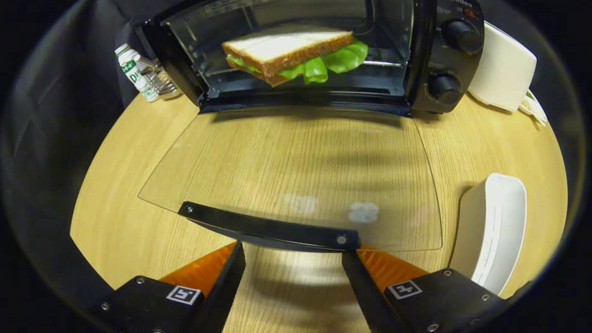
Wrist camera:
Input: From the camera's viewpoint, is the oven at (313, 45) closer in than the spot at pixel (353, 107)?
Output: Yes
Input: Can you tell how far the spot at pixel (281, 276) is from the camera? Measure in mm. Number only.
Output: 151
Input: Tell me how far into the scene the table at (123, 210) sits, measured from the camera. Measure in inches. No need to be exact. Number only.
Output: 9
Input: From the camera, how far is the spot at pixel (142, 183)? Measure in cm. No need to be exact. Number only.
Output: 23
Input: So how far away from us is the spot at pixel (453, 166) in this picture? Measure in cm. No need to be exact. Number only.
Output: 16
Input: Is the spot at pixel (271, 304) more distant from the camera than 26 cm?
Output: No
